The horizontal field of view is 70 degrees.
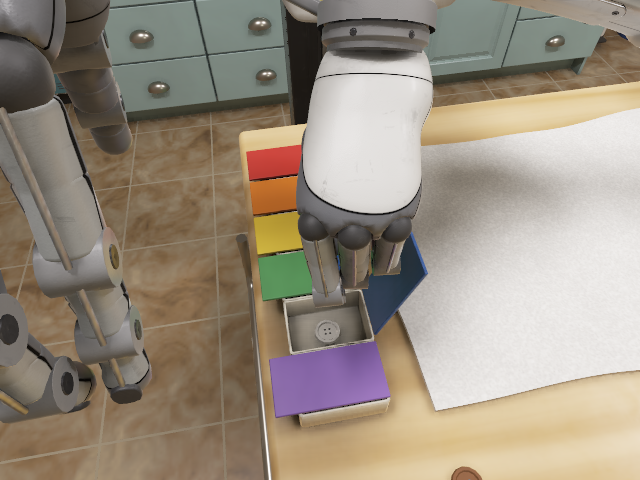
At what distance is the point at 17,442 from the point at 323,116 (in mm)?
1401

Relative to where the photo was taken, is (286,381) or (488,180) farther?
(488,180)

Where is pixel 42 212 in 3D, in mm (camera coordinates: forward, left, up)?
(106, 64, 6)

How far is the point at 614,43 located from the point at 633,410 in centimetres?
264.6

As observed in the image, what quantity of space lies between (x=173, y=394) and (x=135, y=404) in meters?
0.10

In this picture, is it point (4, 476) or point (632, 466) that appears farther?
point (4, 476)

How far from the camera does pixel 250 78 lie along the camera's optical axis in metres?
1.90

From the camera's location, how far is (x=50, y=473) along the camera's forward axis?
3.828 ft

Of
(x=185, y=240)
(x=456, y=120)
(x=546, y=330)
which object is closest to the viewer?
(x=546, y=330)

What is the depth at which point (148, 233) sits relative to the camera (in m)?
1.65

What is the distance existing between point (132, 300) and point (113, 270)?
4.835ft

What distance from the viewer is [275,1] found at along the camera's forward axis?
1.67 m

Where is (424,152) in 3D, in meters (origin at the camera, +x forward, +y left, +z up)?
(0.544, -0.125, 0.104)

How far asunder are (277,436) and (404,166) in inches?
9.34

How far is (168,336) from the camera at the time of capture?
1.40m

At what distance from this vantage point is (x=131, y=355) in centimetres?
13.7

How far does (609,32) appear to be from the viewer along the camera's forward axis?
2.44 metres

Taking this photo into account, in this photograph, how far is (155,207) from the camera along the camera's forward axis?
172.7 centimetres

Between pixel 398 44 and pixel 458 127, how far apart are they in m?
0.37

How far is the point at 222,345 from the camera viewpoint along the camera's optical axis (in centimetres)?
137.4

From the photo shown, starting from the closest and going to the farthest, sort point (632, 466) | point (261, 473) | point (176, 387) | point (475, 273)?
point (632, 466) < point (475, 273) < point (261, 473) < point (176, 387)

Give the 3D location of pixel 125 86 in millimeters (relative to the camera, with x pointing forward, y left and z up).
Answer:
(1830, 780, 616)

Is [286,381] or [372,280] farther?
[372,280]
